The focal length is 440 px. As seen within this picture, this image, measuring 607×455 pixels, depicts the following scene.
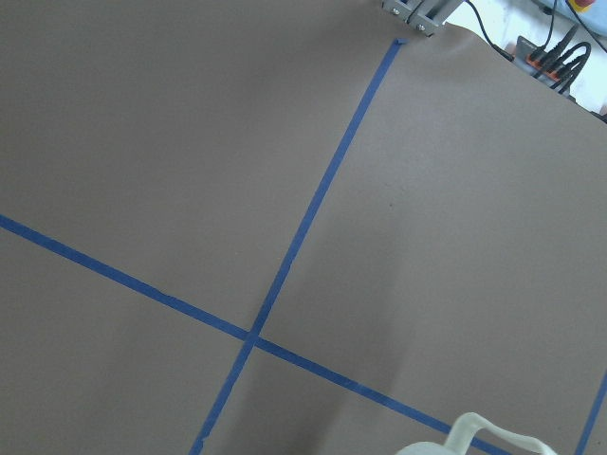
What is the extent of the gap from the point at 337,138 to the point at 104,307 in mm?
281

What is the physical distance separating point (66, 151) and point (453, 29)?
0.425 meters

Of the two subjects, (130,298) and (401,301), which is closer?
(130,298)

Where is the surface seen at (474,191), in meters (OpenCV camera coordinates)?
(0.189, -0.042, 0.488)

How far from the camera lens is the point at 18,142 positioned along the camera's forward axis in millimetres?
404

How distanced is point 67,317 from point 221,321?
0.139 metres

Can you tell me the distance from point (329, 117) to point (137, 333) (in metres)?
0.286

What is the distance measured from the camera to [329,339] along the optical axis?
0.448m

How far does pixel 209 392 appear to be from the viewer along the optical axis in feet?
1.387

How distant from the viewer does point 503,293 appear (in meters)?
0.488

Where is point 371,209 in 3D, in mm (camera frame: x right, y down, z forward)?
(71, -21, 464)

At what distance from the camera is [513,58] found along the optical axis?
22.73 inches

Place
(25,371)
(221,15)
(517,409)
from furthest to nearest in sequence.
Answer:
(517,409), (221,15), (25,371)

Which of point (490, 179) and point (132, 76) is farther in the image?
point (490, 179)

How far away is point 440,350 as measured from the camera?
1.542 ft

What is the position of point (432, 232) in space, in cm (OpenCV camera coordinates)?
(13.8, 0.3, 47.6)

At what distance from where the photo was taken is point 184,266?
42.5cm

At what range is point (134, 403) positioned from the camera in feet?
1.343

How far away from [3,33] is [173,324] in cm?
31.4

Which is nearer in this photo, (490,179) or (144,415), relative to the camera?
(144,415)

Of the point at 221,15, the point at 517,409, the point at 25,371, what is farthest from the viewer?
the point at 517,409

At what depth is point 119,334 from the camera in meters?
0.411

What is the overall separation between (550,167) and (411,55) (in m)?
0.207
